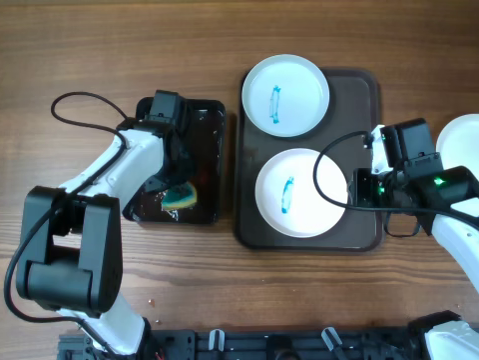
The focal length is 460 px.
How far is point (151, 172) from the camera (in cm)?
62.5
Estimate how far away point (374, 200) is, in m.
0.720
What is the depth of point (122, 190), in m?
0.528
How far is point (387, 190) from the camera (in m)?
0.673
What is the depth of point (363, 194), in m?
0.715
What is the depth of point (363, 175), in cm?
71.6
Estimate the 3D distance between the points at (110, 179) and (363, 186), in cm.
38.8
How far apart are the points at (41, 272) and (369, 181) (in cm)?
48.0
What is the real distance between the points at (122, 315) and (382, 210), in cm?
41.8
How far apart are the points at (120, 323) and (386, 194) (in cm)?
41.7
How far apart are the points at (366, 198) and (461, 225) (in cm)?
21.5
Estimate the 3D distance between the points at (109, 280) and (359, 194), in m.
0.402
